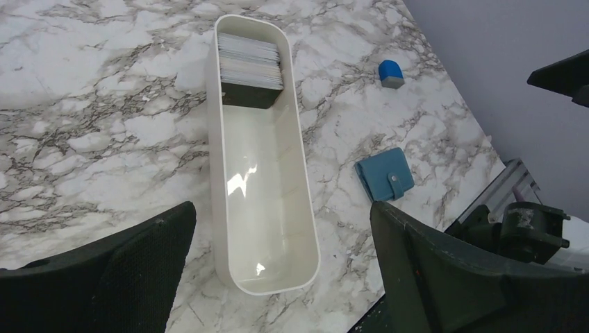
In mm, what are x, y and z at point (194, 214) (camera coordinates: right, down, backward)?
(-51, 21, -147)

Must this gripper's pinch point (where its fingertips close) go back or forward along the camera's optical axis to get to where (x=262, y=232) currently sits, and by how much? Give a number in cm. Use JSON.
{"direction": "forward", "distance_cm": 24.5}

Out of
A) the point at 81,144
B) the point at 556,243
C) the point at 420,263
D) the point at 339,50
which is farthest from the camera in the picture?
the point at 339,50

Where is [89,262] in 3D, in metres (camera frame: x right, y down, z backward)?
(-0.052, 0.023, -0.074)

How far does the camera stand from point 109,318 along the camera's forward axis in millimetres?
79

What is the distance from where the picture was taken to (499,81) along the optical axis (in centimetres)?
66.9

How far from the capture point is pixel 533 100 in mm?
637

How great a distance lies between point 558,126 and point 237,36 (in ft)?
2.209

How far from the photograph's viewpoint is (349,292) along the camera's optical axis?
0.424m

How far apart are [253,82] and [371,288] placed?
1.104ft

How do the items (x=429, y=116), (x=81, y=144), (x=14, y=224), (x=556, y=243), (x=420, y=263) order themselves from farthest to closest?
(x=429, y=116) → (x=556, y=243) → (x=81, y=144) → (x=14, y=224) → (x=420, y=263)

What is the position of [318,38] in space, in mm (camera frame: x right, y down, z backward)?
(38, -242, -550)

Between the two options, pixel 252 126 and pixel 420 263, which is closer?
pixel 420 263

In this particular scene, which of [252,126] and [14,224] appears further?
[252,126]

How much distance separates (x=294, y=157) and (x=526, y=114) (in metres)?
0.589

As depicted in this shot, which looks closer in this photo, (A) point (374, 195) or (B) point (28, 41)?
(B) point (28, 41)

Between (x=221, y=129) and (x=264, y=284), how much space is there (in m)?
0.195

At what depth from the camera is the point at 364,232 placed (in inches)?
18.34

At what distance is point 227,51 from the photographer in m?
0.385

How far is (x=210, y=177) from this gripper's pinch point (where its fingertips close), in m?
0.258

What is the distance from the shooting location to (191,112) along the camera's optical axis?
1.311 feet

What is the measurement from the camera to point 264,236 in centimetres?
39.4

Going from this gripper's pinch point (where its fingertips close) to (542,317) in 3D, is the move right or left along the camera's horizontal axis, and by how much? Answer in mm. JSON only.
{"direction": "right", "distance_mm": 50}

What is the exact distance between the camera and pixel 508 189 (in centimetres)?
67.6

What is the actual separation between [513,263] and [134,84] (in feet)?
1.380

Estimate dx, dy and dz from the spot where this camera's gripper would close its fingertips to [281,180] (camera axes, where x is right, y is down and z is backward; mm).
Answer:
(-15, -5, -273)

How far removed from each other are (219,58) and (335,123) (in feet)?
0.733
